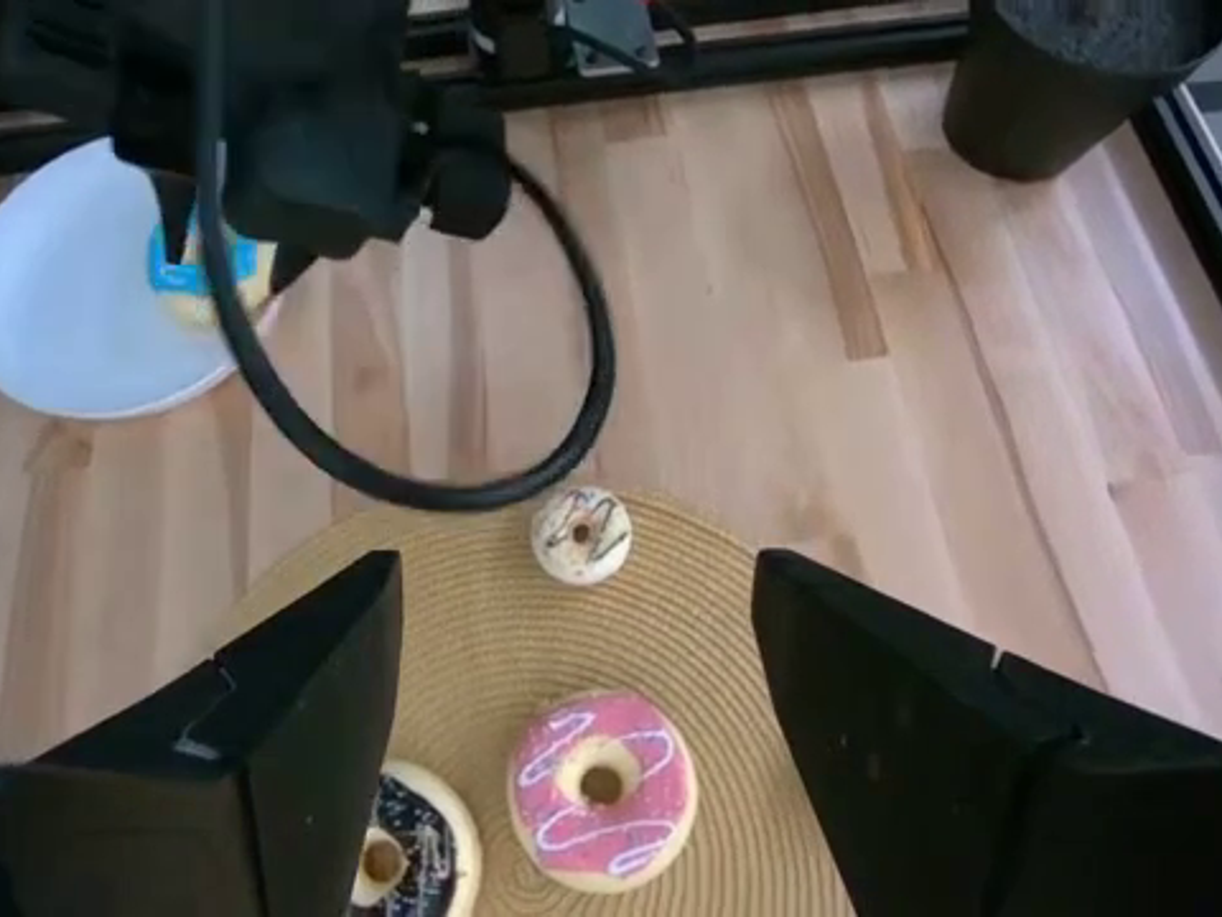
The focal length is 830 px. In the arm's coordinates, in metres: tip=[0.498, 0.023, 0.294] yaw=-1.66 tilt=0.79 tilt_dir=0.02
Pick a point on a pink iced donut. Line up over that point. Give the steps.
Pink iced donut: pixel (596, 783)
Spot straight below the gripper: (614, 758)
Error right in the picture ≈ -0.008 m
Error up in the picture ≈ -0.010 m
Picture right, in the arm's axes = (cos(yaw), sin(yaw)) = (cos(-1.66), sin(-1.66)) = (-0.089, -0.996)
Picture up, in the arm's axes = (-sin(yaw), cos(yaw)) = (0.996, -0.089)
Move = error right × picture right + error up × picture up = -0.008 × (-0.089, -0.996) + (-0.010) × (0.996, -0.089) = (-0.009, 0.009) m
Target = tip + move = (0.498, 0.023) + (-0.009, 0.009) = (0.489, 0.032) m
Length of the move = √((-0.009)² + 0.009²) = 0.013 m
Already lined up (within 0.02 m)? 0.013 < 0.02, so yes
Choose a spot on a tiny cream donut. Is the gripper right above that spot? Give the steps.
Tiny cream donut: pixel (581, 533)
Spot straight below the gripper: (614, 758)
Error right in the picture ≈ -0.011 m
Error up in the picture ≈ 0.105 m
Picture right, in the arm's axes = (cos(yaw), sin(yaw)) = (cos(-1.66), sin(-1.66)) = (-0.089, -0.996)
Picture up, in the arm's axes = (-sin(yaw), cos(yaw)) = (0.996, -0.089)
Move = error right × picture right + error up × picture up = -0.011 × (-0.089, -0.996) + 0.105 × (0.996, -0.089) = (0.106, 0.002) m
Target = tip + move = (0.498, 0.023) + (0.106, 0.002) = (0.604, 0.025) m
Length of the move = √(0.106² + 0.002²) = 0.106 m
Lined up (within 0.02 m)? 0.106 ≥ 0.02, so no
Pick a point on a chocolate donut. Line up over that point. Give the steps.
Chocolate donut: pixel (388, 854)
Spot straight below the gripper: (614, 758)
Error right in the picture ≈ -0.098 m
Error up in the picture ≈ -0.038 m
Picture right, in the arm's axes = (cos(yaw), sin(yaw)) = (cos(-1.66), sin(-1.66)) = (-0.089, -0.996)
Picture up, in the arm's axes = (-sin(yaw), cos(yaw)) = (0.996, -0.089)
Move = error right × picture right + error up × picture up = -0.098 × (-0.089, -0.996) + (-0.038) × (0.996, -0.089) = (-0.029, 0.101) m
Target = tip + move = (0.498, 0.023) + (-0.029, 0.101) = (0.469, 0.124) m
Length of the move = √((-0.029)² + 0.101²) = 0.105 m
Already lined up (within 0.02 m)? 0.105 ≥ 0.02, so no
